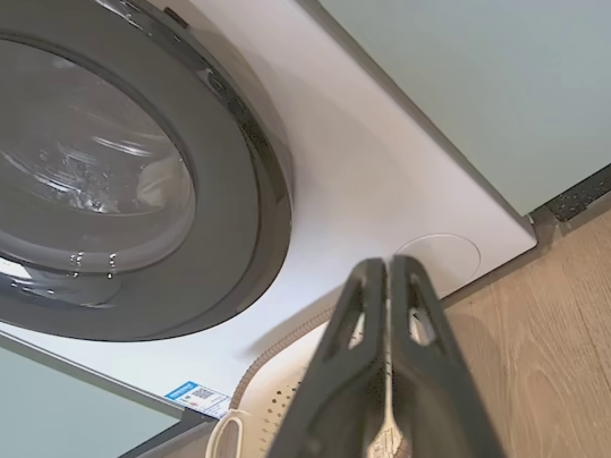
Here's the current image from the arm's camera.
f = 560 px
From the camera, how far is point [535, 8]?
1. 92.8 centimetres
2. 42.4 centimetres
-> 2. 42.4 centimetres
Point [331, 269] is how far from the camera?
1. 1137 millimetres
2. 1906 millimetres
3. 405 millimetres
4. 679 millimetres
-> 4. 679 millimetres
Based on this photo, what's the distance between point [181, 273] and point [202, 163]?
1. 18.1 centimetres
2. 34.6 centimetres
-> 1. 18.1 centimetres
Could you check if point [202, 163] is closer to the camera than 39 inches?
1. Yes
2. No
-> 1. Yes
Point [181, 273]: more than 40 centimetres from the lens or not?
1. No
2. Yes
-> 2. Yes
